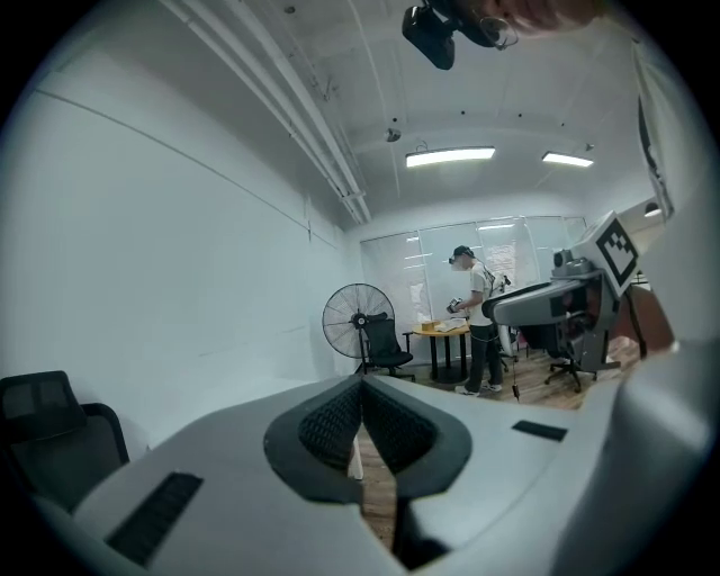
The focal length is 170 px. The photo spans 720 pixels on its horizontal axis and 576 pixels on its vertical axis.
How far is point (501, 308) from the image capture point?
14.5 cm

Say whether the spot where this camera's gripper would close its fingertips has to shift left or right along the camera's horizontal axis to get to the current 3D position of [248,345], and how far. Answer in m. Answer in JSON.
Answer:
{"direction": "left", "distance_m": 0.738}

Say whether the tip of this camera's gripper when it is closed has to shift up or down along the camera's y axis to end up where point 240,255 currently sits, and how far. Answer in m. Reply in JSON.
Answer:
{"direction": "up", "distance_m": 0.289}

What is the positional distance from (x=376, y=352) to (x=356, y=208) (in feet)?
7.89

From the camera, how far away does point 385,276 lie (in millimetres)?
3203

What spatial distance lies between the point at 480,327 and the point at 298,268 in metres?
2.09

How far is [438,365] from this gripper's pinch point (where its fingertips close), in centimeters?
320.4

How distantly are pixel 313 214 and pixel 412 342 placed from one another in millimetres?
2702

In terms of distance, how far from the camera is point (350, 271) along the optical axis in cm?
334.6

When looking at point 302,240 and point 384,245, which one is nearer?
point 302,240

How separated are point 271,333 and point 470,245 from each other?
3.40 metres

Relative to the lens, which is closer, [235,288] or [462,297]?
[235,288]

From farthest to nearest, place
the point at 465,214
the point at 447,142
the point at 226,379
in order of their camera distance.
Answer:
the point at 465,214
the point at 447,142
the point at 226,379

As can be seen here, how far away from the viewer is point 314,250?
210.2 centimetres

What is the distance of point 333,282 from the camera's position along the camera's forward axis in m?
2.54

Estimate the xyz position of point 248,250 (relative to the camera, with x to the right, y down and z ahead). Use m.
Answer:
(-0.811, -0.290, 1.093)

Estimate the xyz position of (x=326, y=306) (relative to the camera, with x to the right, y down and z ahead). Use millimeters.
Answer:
(-334, 172, 1719)

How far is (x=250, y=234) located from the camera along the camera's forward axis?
112.4 cm

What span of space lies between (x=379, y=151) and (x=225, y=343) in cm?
337.3

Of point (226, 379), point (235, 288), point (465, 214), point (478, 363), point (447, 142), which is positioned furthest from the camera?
point (465, 214)

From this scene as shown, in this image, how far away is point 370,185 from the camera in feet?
10.85

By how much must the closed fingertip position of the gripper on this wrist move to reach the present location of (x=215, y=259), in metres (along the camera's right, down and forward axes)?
(-0.874, -0.238, 0.724)

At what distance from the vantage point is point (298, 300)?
1631mm

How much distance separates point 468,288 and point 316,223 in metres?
2.81

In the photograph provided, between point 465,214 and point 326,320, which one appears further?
point 465,214

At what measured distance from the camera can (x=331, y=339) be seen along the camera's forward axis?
1.70 meters

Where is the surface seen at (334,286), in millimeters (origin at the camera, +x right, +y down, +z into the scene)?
(-377, -55, 2573)
